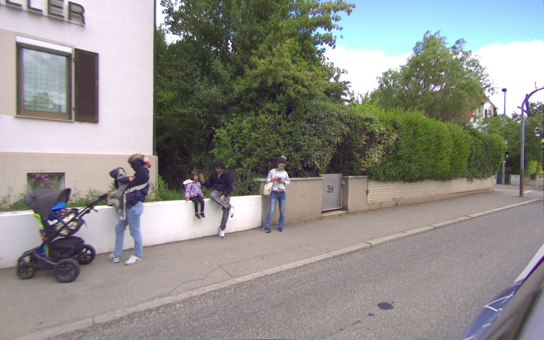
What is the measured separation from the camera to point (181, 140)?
1029 cm

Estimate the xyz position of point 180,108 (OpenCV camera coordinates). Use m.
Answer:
(-2.40, -1.52, 7.67)

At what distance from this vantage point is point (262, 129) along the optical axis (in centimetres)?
622

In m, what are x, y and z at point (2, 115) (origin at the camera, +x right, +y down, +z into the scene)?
(-5.49, -1.02, 5.81)

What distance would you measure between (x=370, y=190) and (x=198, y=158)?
17.7ft

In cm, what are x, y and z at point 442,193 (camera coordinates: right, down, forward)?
(776, 114, 1252)

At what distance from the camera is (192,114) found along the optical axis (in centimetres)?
793

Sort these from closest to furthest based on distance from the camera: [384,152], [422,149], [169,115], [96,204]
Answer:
1. [96,204]
2. [384,152]
3. [422,149]
4. [169,115]

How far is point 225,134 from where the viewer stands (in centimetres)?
680

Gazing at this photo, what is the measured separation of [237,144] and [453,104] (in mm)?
13013

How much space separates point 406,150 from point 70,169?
9.68 meters

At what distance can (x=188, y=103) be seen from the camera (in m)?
7.66

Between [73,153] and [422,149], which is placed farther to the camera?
[422,149]

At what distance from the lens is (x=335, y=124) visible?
7.26 m

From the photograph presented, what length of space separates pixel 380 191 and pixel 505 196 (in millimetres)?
9430

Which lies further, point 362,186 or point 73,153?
point 362,186

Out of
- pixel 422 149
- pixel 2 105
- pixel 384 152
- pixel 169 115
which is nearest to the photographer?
pixel 2 105

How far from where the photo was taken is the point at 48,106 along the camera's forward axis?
6.61 meters

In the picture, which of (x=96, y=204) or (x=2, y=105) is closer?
(x=96, y=204)

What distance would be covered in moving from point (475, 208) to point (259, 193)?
8389mm

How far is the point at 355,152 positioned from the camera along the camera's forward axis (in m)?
8.06

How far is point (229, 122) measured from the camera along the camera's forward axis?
21.9 ft

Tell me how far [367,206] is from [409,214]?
123 centimetres
